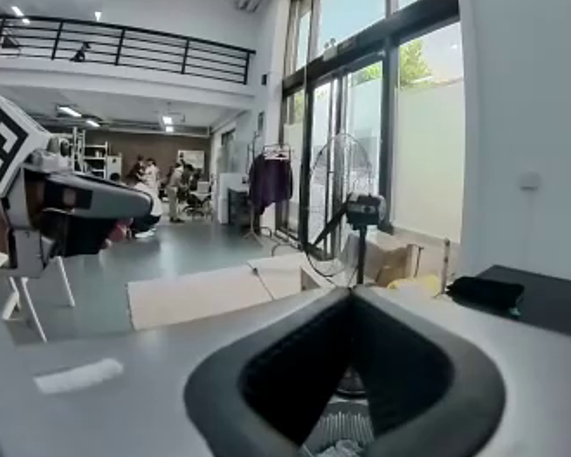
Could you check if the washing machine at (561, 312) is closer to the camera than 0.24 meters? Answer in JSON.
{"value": false}

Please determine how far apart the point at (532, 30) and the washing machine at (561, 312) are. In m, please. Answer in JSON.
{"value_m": 1.31}

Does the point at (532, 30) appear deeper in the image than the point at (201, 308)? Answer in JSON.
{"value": false}

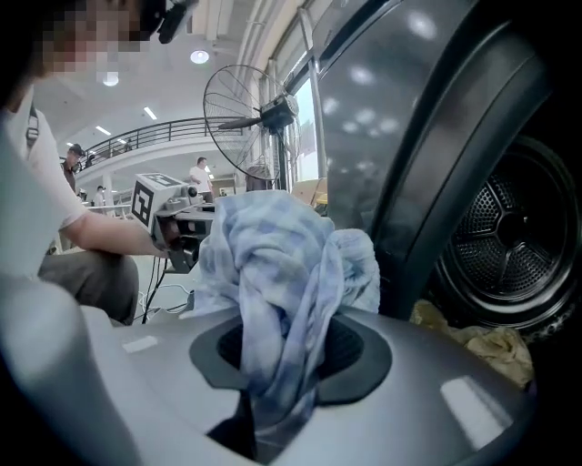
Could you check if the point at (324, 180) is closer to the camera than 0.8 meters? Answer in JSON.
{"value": false}

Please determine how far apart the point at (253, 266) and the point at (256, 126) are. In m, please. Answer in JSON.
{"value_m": 0.87}

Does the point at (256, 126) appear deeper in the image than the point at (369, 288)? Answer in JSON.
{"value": true}

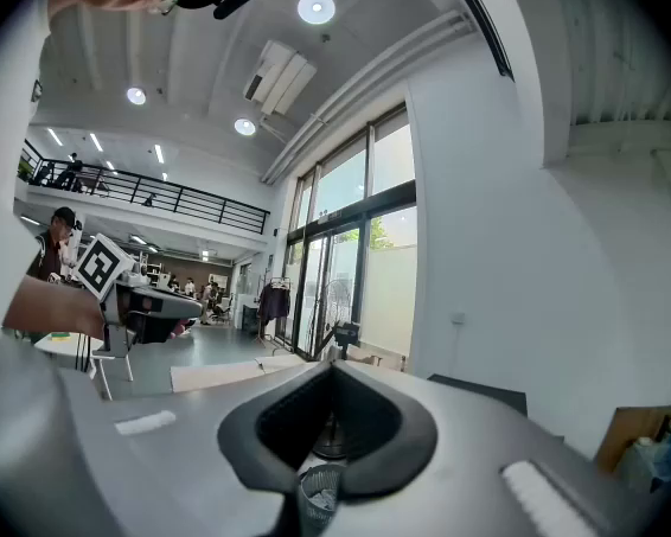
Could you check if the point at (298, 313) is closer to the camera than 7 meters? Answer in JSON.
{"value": true}

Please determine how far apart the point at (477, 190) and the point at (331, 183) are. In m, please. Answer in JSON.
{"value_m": 2.90}

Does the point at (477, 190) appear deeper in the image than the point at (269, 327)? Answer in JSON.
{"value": false}

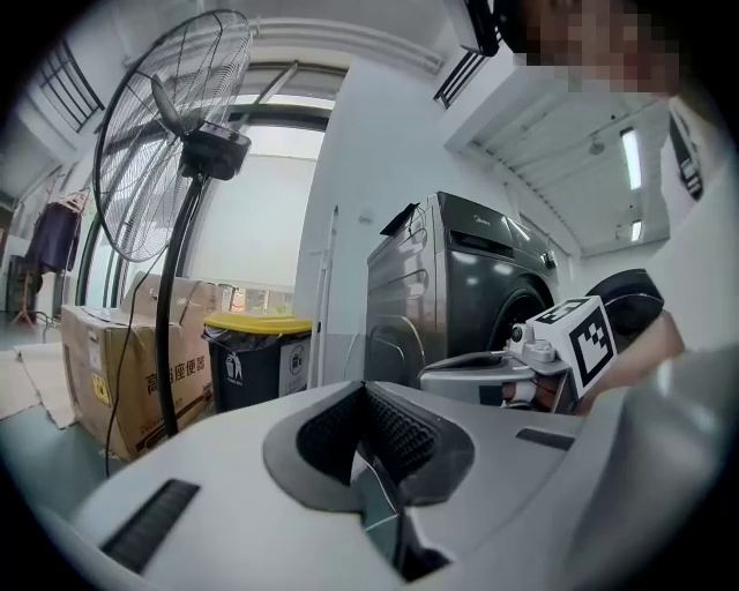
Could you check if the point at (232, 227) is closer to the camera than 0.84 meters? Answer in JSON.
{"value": false}

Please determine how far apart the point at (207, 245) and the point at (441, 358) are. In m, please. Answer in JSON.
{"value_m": 1.59}

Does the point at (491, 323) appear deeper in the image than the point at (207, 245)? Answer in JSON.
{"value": false}

